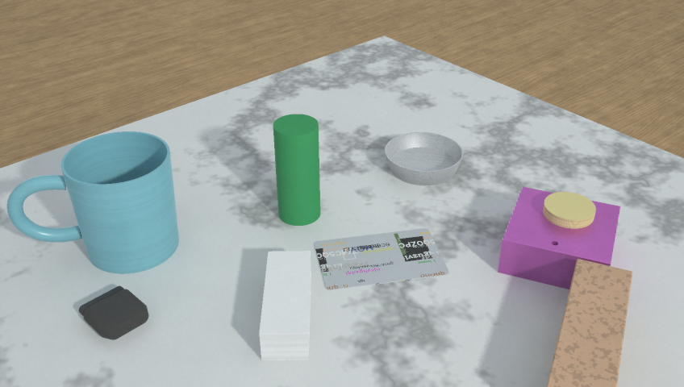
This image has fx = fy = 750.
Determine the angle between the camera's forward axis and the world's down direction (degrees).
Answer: roughly 56 deg
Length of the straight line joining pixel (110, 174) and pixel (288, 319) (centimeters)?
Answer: roughly 19 cm
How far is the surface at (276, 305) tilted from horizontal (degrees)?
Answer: roughly 0 deg
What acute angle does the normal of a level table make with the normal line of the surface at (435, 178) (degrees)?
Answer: roughly 72 deg
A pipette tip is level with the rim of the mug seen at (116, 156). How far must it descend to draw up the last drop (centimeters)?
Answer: roughly 7 cm
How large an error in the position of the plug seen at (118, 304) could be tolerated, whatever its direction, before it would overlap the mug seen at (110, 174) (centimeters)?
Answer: roughly 2 cm
